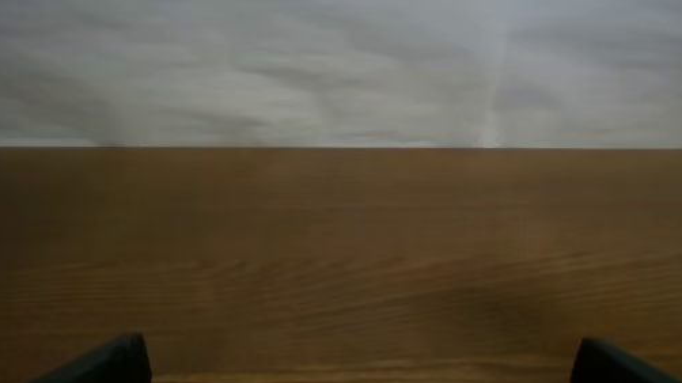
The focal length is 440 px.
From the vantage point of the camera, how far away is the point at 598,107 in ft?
2.111

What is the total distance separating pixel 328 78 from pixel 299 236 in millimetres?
256

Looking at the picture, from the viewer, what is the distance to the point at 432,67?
603 mm

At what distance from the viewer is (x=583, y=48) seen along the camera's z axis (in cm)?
59.9

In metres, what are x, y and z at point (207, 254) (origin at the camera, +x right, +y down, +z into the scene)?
(-0.126, 0.060, 0.418)

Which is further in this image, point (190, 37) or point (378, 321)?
point (190, 37)

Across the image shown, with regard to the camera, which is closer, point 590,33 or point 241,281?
point 241,281

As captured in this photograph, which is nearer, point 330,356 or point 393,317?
point 330,356

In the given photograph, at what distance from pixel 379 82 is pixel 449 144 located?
144 mm

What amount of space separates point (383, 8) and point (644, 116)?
43.5cm

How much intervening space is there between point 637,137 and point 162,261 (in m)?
0.698

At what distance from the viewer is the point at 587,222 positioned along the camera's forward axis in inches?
19.02

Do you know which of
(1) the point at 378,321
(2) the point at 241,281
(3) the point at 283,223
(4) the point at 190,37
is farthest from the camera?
(4) the point at 190,37

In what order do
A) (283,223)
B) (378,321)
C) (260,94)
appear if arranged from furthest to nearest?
(260,94) → (283,223) → (378,321)

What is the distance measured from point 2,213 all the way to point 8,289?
0.463 feet

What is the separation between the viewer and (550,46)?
596 millimetres

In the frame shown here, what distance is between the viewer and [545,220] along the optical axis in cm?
48.4

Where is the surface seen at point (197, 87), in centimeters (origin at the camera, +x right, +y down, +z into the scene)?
(-19.1, -13.9, 59.9)

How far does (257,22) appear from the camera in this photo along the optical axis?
1.851ft

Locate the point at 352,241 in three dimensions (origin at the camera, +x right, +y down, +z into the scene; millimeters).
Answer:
(12, 50, 441)

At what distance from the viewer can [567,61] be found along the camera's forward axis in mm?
608

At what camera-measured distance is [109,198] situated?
50.4cm

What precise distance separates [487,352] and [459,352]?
2.0cm
